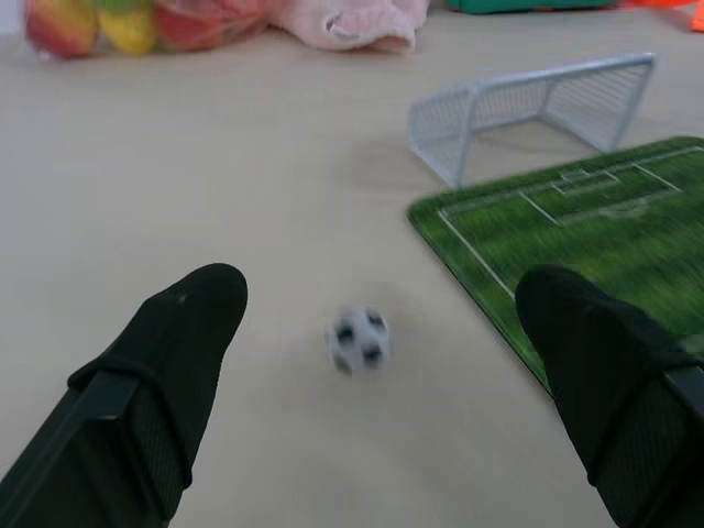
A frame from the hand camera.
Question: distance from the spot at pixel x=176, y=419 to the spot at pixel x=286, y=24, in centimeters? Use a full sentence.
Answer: The 3D distance between the spot at pixel x=176, y=419 and the spot at pixel x=286, y=24 comes to 44.3 cm.

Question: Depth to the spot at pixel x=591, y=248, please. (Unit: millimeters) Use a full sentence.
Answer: The estimated depth of the spot at pixel x=591, y=248 from the camera is 198 mm.

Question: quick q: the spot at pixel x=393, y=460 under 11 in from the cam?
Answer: yes

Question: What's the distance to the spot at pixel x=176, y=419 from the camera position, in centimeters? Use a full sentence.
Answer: The spot at pixel x=176, y=419 has a depth from the camera of 6.8 cm.

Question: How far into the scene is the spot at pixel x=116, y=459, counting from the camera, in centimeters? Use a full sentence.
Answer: The spot at pixel x=116, y=459 lies at roughly 6.1 cm from the camera.

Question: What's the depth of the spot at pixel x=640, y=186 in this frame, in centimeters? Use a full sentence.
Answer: The range from the camera to the spot at pixel x=640, y=186 is 23.4 cm.

